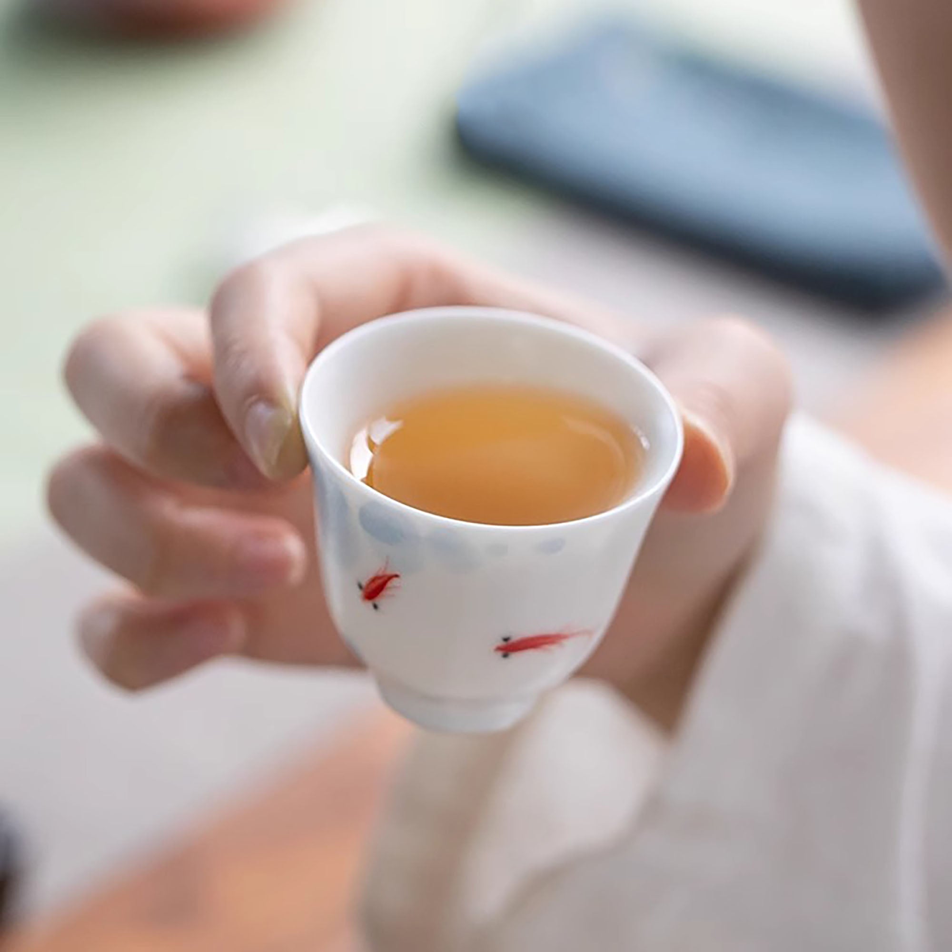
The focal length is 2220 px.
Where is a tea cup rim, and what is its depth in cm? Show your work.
Location: (509, 319)
Edge pixels: (301, 387), (683, 441)
Size in the image = sqrt((683 - 301)**2 + (441 - 387)**2) = 386 px
True size ~ 6.5 cm
Distance = focal length * true size / size in the image = 2220 * 6.5 / 386 = 37.4 cm
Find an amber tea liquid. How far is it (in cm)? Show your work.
Location: (500, 455)
Edge pixels: (352, 449), (640, 461)
Size in the image = sqrt((640 - 352)**2 + (461 - 449)**2) = 288 px
True size ~ 4.8 cm
Distance = focal length * true size / size in the image = 2220 * 4.8 / 288 = 37.0 cm
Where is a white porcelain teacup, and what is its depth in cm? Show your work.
Location: (461, 573)
Edge pixels: (466, 730), (478, 307)
Size in the image = sqrt((478 - 466)**2 + (730 - 307)**2) = 423 px
True size ~ 7.0 cm
Distance = focal length * true size / size in the image = 2220 * 7.0 / 423 = 36.7 cm
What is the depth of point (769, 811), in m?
0.48
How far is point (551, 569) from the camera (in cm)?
35.2
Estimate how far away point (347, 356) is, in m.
0.38
